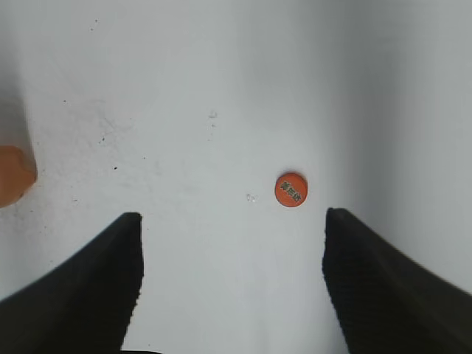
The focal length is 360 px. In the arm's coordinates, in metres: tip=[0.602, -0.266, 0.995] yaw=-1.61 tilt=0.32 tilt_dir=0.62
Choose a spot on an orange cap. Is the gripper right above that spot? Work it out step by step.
Orange cap: at (290, 186)
Spot straight below the gripper: (275, 150)
Error right in the picture ≈ 0.015 m
Error up in the picture ≈ -0.031 m
Picture right, in the arm's axes = (cos(yaw), sin(yaw)) = (cos(-1.61), sin(-1.61)) = (-0.039, -0.999)
Picture up, in the arm's axes = (-sin(yaw), cos(yaw)) = (0.999, -0.039)
Move = error right · picture right + error up · picture up = 0.015 · (-0.039, -0.999) + (-0.031) · (0.999, -0.039) = (-0.032, -0.014) m
Target = tip + move = (0.602, -0.266) + (-0.032, -0.014) = (0.570, -0.280) m
Distance to move = √((-0.032)² + (-0.014)²) = 0.035 m
Lined up (within 0.02 m)? 0.035 ≥ 0.02, so no
